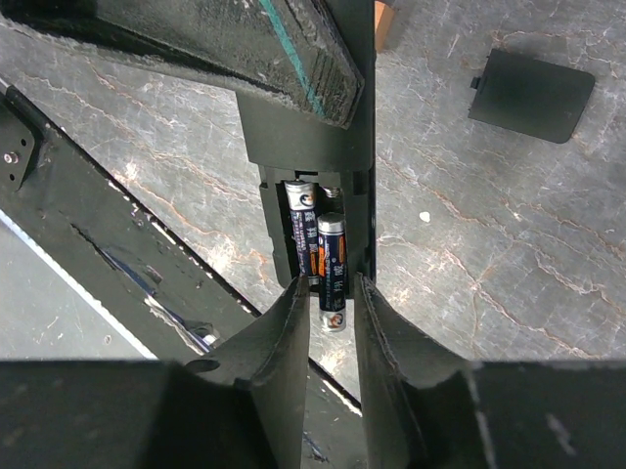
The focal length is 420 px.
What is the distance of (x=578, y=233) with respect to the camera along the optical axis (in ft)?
0.784

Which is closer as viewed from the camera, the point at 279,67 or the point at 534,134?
the point at 279,67

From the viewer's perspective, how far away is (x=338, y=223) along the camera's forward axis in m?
0.133

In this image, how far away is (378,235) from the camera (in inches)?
11.30

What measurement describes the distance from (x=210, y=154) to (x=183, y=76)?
0.221 metres

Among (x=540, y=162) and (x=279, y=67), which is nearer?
(x=279, y=67)

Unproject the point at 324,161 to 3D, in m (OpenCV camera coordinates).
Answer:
(0.003, -0.021, 0.120)

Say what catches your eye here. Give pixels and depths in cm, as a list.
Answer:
- black battery cover (531,95): 22.4 cm
- remote control (315,137): 11.6 cm

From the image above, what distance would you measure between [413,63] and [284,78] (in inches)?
6.76

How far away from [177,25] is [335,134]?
0.150 feet

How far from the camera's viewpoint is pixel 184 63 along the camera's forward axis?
0.335 feet

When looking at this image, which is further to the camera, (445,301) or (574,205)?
(445,301)

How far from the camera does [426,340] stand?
87 millimetres

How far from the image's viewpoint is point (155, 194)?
350mm

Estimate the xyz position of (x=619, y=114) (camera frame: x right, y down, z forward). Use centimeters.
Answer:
(16.3, -6.4, 21.5)

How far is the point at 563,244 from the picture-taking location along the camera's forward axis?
0.800 feet

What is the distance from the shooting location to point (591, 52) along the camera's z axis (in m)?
0.212

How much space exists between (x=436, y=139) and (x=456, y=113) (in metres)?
0.018
